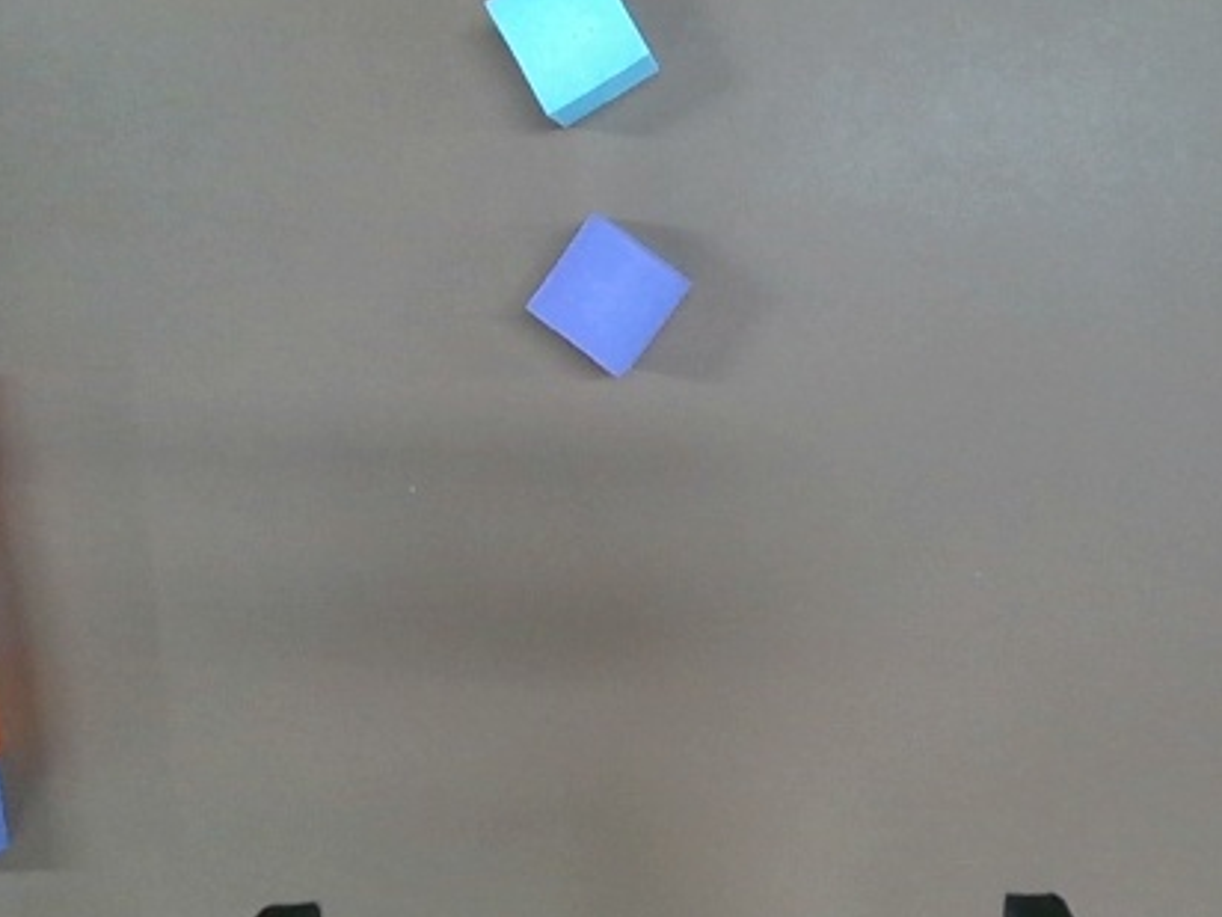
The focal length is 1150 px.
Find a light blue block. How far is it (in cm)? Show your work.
Position in the image: (567, 28)
Edges: (520, 64), (624, 6)
Size in the image = √((624 − 520)² + (64 − 6)²) = 119 px
Real size ≈ 5.7 cm
Distance = focal length × real size ÷ size in the image = 1150 × 5.7 ÷ 119 = 55.1 cm
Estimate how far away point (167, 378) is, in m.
0.655
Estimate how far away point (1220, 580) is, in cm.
66.3
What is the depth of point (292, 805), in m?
0.711
